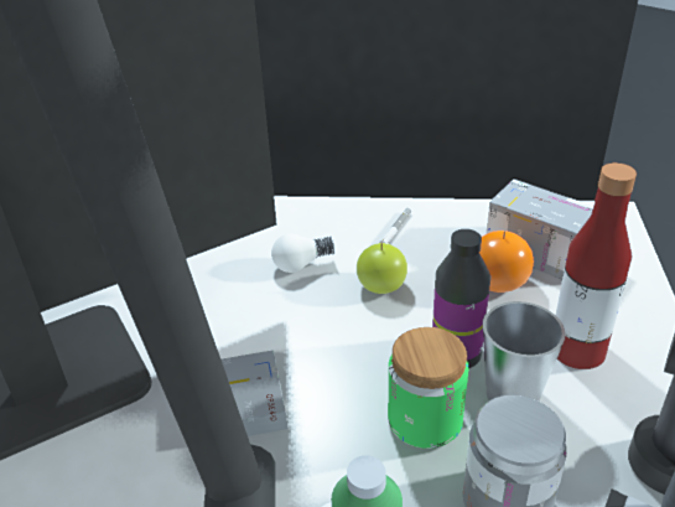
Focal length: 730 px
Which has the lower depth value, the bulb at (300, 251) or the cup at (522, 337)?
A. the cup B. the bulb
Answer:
A. the cup
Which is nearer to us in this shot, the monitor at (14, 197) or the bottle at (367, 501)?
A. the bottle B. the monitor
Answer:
A. the bottle
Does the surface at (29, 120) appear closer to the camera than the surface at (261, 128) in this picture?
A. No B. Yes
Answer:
B. Yes
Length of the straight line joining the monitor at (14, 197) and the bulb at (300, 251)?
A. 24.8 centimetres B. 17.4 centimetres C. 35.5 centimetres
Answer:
C. 35.5 centimetres
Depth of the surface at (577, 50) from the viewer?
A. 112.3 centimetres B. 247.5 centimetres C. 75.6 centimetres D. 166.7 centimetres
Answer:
A. 112.3 centimetres
